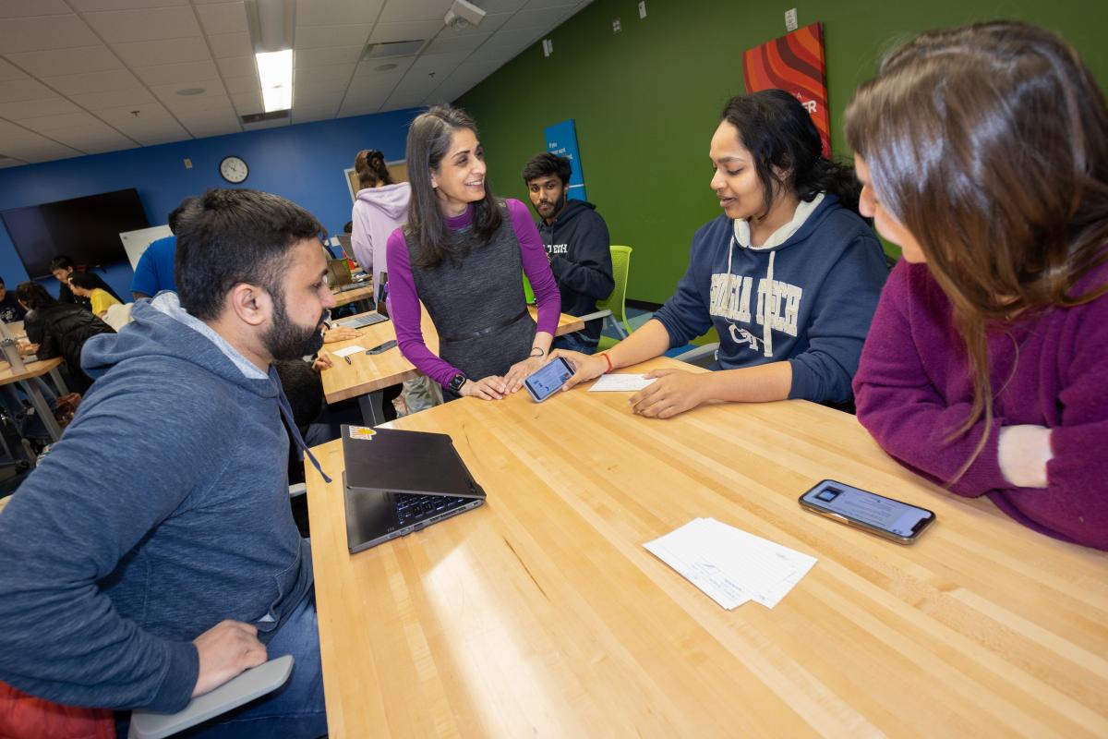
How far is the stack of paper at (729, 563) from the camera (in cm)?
81.2
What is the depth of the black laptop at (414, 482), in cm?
110.2
